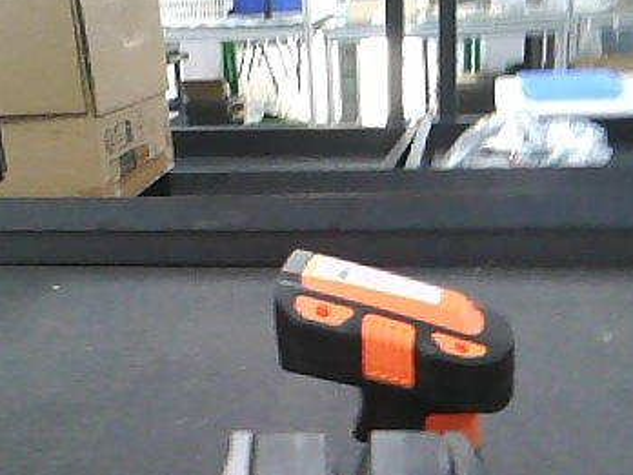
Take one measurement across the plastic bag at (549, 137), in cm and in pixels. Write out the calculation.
Physical size ≈ 27.7 cm
Endpoints: (458, 139), (606, 137)
Size in pixels = sqrt((606 - 458)^2 + (139 - 137)^2) = 148 px
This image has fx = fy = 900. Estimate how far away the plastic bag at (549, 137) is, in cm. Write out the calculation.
Depth = focal length * physical size / size in pixels = 900 * 27.7 / 148 = 168.4 cm
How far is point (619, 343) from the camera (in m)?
0.754
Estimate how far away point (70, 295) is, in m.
0.926
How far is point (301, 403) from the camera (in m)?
0.675
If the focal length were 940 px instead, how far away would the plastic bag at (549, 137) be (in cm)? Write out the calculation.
Depth = focal length * physical size / size in pixels = 940 * 27.7 / 148 = 175.9 cm
